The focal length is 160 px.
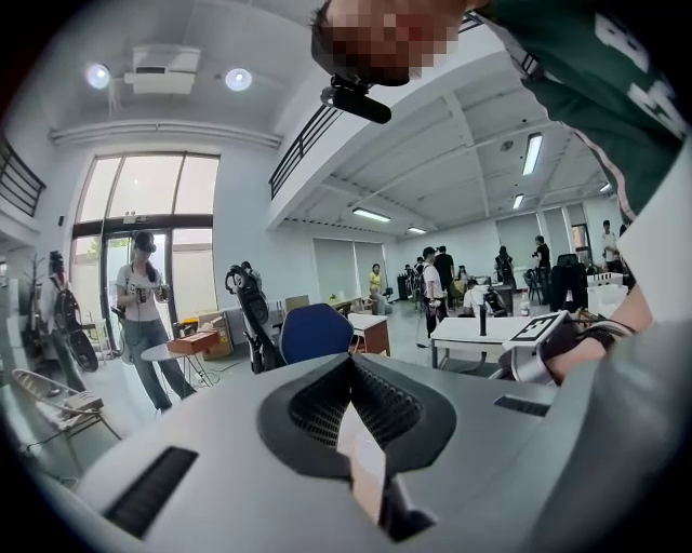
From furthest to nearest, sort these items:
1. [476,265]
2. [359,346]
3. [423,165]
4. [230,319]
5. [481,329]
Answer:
[476,265] → [230,319] → [423,165] → [359,346] → [481,329]

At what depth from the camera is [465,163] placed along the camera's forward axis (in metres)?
2.018

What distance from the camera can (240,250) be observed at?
9.830ft

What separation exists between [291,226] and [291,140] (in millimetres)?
1965

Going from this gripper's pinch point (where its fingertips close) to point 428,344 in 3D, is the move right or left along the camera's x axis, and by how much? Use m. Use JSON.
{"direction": "right", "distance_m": 1.243}

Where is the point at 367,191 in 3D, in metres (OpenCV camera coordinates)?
(0.339, -1.558, 2.822)

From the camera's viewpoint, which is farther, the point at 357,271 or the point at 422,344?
the point at 357,271

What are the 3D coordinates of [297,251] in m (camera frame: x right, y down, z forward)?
(-1.222, -0.597, 3.821)

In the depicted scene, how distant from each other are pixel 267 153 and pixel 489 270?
7.334m

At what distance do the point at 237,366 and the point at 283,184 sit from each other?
2.934m

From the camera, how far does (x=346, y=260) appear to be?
197.78 inches

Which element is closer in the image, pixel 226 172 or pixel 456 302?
pixel 226 172

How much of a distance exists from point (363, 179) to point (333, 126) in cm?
107.8

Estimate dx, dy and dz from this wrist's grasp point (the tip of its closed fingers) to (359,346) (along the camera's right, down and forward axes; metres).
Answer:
(0.117, 0.765, 1.701)

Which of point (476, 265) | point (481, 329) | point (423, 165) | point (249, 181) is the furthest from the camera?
point (476, 265)

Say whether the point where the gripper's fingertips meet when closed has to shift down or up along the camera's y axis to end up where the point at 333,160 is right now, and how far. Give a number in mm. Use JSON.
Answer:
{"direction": "up", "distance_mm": 1379}

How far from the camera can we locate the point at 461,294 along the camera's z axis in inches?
138.66

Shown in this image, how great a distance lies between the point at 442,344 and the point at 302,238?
3.719 meters

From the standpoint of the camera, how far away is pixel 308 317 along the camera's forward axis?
932mm

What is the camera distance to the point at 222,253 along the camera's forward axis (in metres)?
2.779

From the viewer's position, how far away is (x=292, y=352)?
0.803 m

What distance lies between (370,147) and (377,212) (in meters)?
1.918

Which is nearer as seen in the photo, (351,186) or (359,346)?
(359,346)

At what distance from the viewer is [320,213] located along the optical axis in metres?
3.620

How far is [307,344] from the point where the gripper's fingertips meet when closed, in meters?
0.849

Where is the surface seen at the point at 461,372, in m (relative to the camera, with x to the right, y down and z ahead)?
(0.831, 0.715, 0.970)

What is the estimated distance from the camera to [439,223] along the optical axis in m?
5.061
